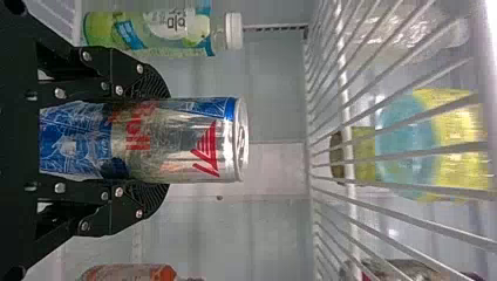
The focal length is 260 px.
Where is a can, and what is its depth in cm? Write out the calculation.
Location: (172, 141)
Edge pixels: (143, 101), (143, 180)
Apparent size = 180 − 101 = 79 px
Actual size ≈ 4.5 cm
Depth = focal length × actual size ÷ apparent size = 260 × 4.5 ÷ 79 = 14.8 cm
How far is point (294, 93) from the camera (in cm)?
43.2
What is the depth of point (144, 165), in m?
0.14
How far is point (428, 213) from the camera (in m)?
0.41
